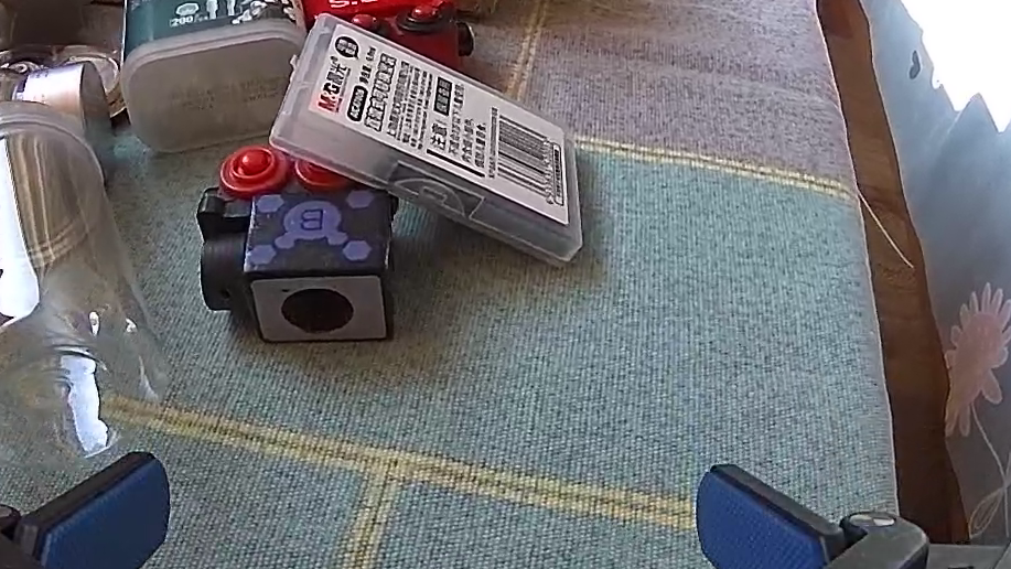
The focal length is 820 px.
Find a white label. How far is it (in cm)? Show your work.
Pixel: (410, 104)
Edge pixels: (324, 65), (566, 178)
Size in pixels = sqrt((566 - 324)^2 + (178 - 65)^2) = 267 px
Real size: about 7.7 cm
Depth = focal length * real size / size in pixels = 820 * 7.7 / 267 = 23.6 cm
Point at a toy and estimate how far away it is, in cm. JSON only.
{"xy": [294, 243], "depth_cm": 19.8}
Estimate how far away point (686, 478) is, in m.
0.18
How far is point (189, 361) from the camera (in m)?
0.21
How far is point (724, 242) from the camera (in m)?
0.24
